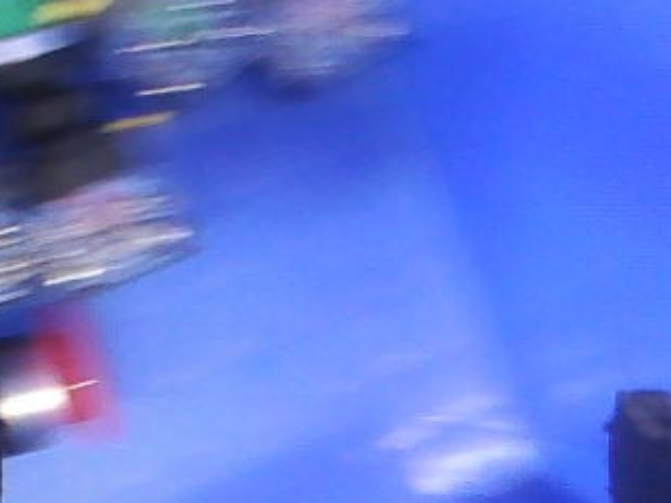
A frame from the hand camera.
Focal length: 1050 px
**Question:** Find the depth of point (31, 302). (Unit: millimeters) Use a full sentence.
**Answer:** The camera sees point (31, 302) at a depth of 258 millimeters.

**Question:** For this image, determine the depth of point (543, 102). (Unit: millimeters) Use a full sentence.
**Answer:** Point (543, 102) sits 254 millimeters from the camera.

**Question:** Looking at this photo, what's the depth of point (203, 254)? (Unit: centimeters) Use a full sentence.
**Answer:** Measured from the camera, point (203, 254) is 29.5 centimeters away.

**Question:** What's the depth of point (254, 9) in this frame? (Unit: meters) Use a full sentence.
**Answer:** The distance from the camera to point (254, 9) is 0.276 meters.

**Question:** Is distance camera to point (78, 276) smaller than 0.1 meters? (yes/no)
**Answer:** No

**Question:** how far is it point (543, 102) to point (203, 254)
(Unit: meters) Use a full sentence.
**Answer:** The segment joining point (543, 102) and point (203, 254) has a length of 0.103 meters.

